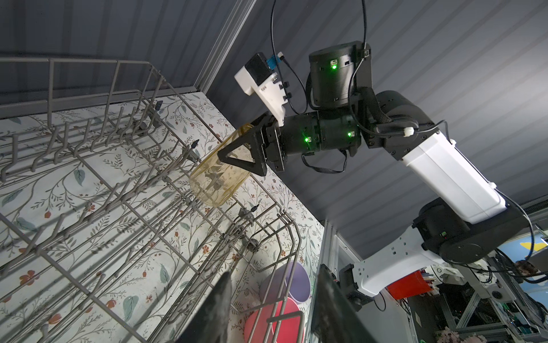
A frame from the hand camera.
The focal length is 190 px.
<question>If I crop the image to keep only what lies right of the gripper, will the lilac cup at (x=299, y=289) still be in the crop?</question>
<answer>yes</answer>
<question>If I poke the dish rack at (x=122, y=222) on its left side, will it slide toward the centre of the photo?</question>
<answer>yes</answer>
